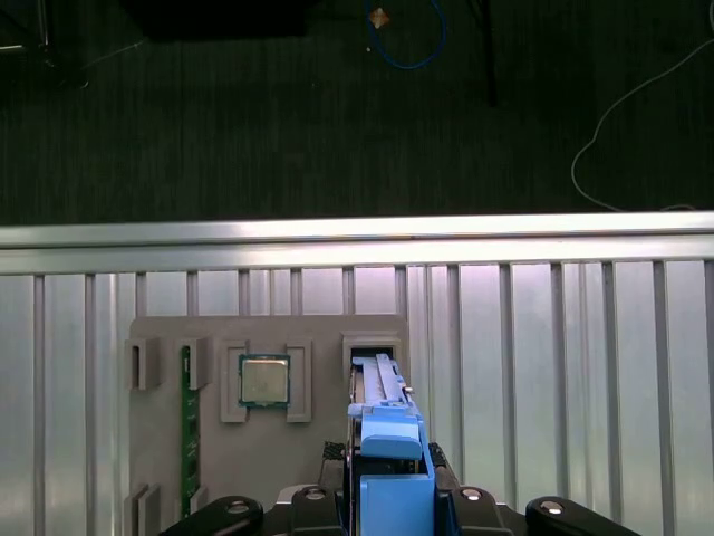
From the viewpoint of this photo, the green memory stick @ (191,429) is 31.1 cm away.
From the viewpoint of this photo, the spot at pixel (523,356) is 33.5 cm away.
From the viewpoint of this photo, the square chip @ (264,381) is 31.3 cm away.
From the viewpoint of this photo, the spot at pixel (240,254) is 33.5 cm away.
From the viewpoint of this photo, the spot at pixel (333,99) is 117.1 cm away.
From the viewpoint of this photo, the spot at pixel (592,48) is 118.2 cm away.
